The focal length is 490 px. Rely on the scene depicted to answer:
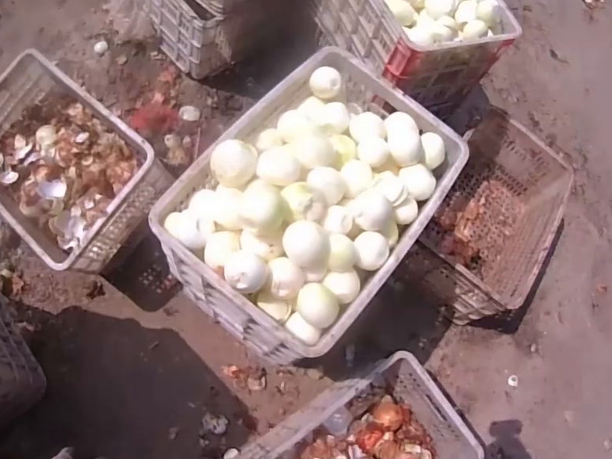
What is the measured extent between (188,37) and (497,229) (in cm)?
112.8

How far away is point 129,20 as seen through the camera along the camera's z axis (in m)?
1.442

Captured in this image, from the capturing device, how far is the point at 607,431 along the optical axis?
1.359m

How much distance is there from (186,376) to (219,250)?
0.608 meters

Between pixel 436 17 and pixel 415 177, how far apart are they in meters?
0.445

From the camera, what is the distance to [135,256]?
48.35 inches

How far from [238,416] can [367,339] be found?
398 mm

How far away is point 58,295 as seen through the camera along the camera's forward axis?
1.201 metres

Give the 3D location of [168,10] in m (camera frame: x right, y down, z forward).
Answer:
(-0.410, -0.640, 1.294)

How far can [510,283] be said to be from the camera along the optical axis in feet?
4.106

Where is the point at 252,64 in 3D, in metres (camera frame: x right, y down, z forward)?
(-0.174, -0.527, 1.496)

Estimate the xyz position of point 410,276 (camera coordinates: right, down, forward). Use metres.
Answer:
(0.284, 0.129, 1.309)

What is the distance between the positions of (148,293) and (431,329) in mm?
786

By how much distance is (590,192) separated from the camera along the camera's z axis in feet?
5.555

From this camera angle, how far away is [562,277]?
4.911 ft

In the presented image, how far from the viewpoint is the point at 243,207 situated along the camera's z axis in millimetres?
722

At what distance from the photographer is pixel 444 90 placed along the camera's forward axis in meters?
1.199

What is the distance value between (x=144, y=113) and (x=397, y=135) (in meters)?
0.857
